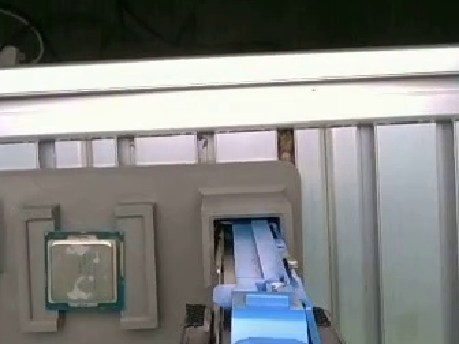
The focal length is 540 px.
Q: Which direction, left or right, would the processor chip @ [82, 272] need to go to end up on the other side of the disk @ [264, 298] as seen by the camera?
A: right
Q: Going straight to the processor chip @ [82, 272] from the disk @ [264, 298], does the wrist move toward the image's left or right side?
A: left
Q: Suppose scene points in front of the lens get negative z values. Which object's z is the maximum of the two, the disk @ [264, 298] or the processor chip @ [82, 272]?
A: the disk
